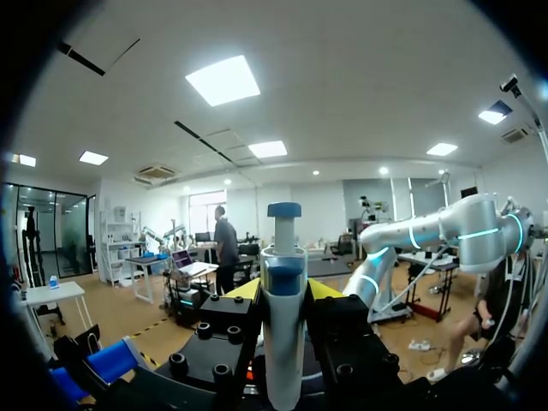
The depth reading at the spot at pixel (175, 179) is 4.05 m.
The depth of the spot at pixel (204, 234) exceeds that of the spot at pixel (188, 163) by 2.24 m.
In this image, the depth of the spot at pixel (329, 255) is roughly 2.85 m.
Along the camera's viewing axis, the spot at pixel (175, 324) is 1.77 m out.
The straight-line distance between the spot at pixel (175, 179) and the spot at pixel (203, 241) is 2.42 m.
